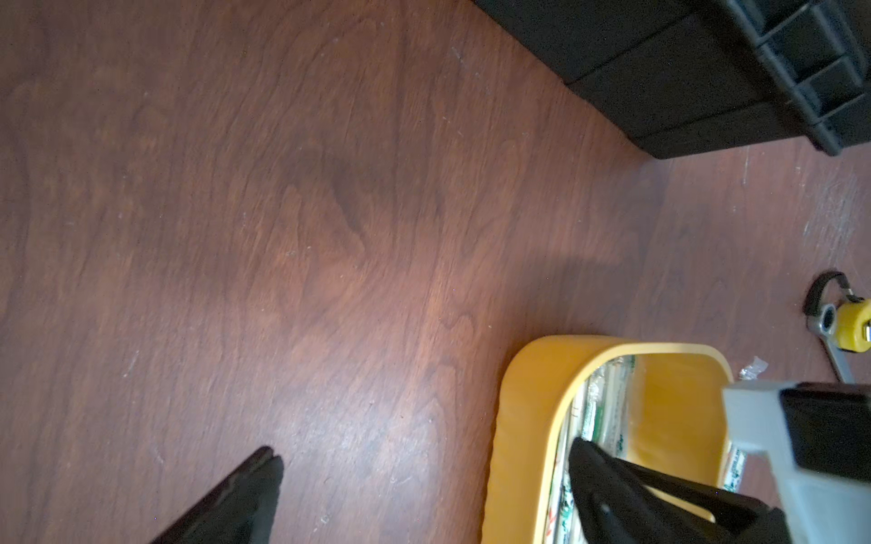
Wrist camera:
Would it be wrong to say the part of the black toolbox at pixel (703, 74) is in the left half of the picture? yes
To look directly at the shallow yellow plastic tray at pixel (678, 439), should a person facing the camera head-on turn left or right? left
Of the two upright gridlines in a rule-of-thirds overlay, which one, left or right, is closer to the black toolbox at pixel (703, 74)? right
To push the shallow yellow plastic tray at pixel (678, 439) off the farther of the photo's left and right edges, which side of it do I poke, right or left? right
